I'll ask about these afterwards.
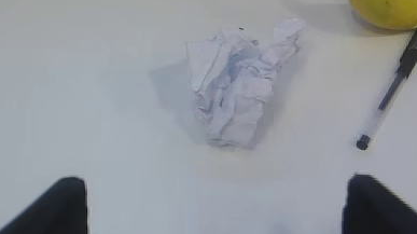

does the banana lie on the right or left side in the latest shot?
right
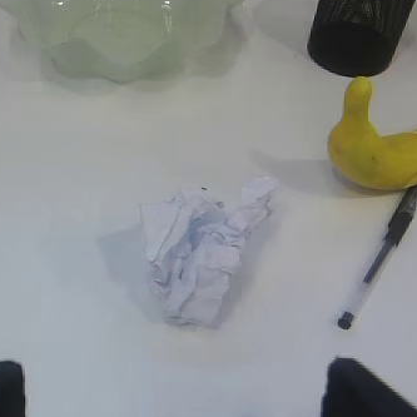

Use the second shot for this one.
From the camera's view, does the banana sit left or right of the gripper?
right
